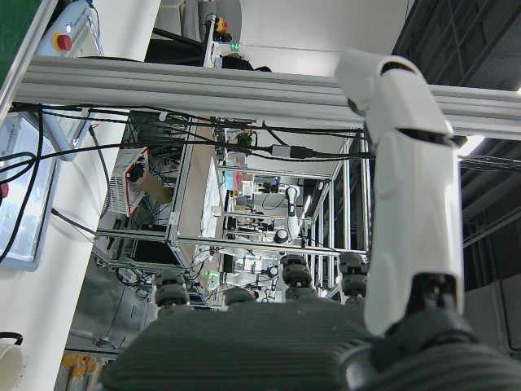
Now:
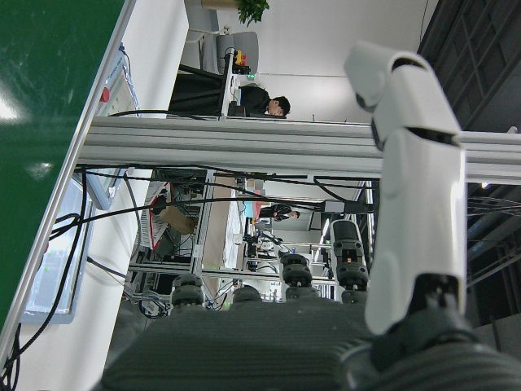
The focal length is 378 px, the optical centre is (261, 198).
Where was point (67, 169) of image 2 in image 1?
[8, 90]
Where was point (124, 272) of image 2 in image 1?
[94, 229]
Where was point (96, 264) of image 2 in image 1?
[62, 217]
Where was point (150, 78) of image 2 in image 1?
[121, 36]
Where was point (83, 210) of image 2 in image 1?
[39, 151]
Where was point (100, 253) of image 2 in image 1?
[67, 208]
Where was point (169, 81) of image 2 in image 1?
[143, 41]
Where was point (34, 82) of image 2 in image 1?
out of view
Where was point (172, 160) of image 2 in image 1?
[125, 100]
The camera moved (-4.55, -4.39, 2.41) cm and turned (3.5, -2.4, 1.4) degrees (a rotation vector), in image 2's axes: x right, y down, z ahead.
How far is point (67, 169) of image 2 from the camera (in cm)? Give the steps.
Match in image 1: (8, 90)
Lens distortion: small
Without the rotation = (8, 90) rotated by (-3.5, 2.4, -1.4) degrees = (32, 123)
Shift in y = 123 - 169 = -46 px
Pixels from centre = 123 - 198 = -75 px
Depth = (focal length * move down - pixels from centre * move ahead) / shift = (378 * (-4.39) - (-75) * 2.41) / (-46) = (-1659.42 - (-180.75)) / (-46) = -1478.67 / (-46) = 32.1 cm
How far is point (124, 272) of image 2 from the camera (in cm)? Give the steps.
Match in image 1: (94, 229)
Lens distortion: small
Without the rotation = (94, 229) rotated by (-3.5, 2.4, -1.4) degrees = (113, 256)
Shift in y = 256 - 272 = -16 px
Pixels from centre = 256 - 198 = 58 px
Depth = (focal length * move down - pixels from centre * move ahead) / shift = (378 * (-4.39) - 58 * 2.41) / (-16) = (-1659.42 - 139.78) / (-16) = -1799.2 / (-16) = 112.5 cm
